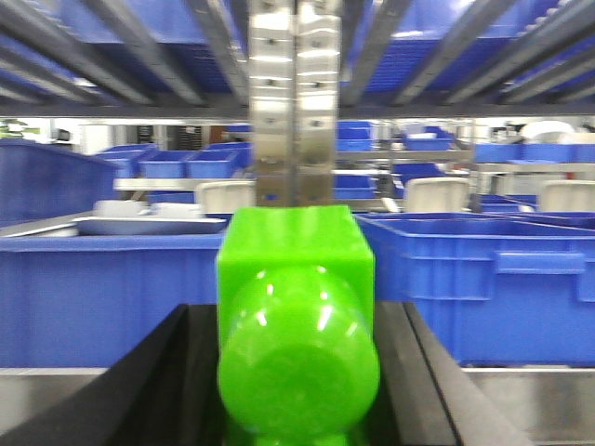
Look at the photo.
**Identify the one closer to the camera: the point at 139,414 or the point at 523,22. Reply in plain English.**
The point at 139,414.

**Estimate the camera's range to the point at 31,361. In centimeters, please. Reply in plain English.**
The camera is 52.5 centimetres from the point at 31,361.

**Is the point at 591,107 more than 64 centimetres from where the picture was taken? Answer yes or no.**
Yes

**how far is the point at 139,414 from the point at 31,361 in real life
In centimeters, please. Reply in plain English.**
I'd say 54.4 centimetres.

**depth from camera for the point at 455,54
In centimeters, please. Reply in plain English.**
About 84.4 centimetres from the camera.

**From the camera's point of view, how much farther is the point at 441,181 than the point at 449,107? In centimeters, please. Reply in plain English.**
By about 146.6 centimetres.

